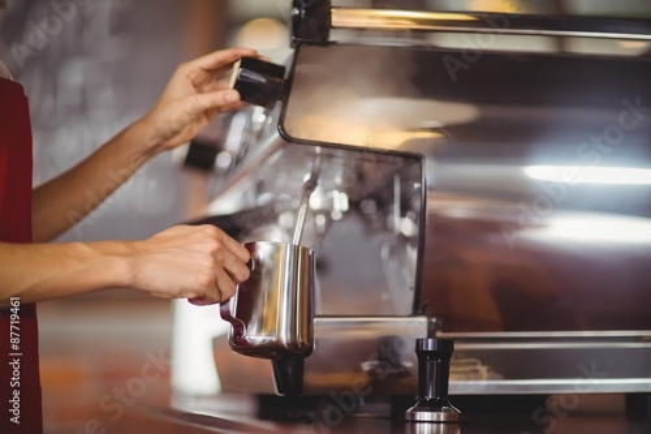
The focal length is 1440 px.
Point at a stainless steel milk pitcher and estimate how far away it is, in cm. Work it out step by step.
Position in the image: (274, 303)
Endpoints: (263, 357), (287, 243)
Size in the image = √((287 - 263)² + (357 - 243)²) = 116 px
Actual size ≈ 11.5 cm
Distance from the camera = focal length · actual size / size in the image = 1440 · 11.5 / 116 = 142.8 cm
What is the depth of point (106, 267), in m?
1.388
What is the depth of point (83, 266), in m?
1.382
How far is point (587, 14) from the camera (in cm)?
168.4
